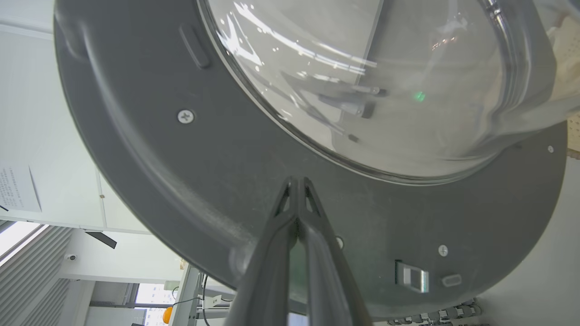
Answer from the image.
### How far is the spot at x=381, y=183 from me, looking through this camera? I need it in centimeters.
12.3

### Check if the spot at x=116, y=89 is closer to camera than the spot at x=446, y=208.
yep

### Report the depth value at the spot at x=107, y=94. I need it in centimeters.
9.5

### Give me the range from the camera to the spot at x=190, y=174. I need it in centimeters.
9.7

### Please report the distance between the lens and the spot at x=366, y=228. I need it in centimeters.
11.3

### Give the depth of the spot at x=64, y=21 relative to the camera. I need it in centimeters.
9.5

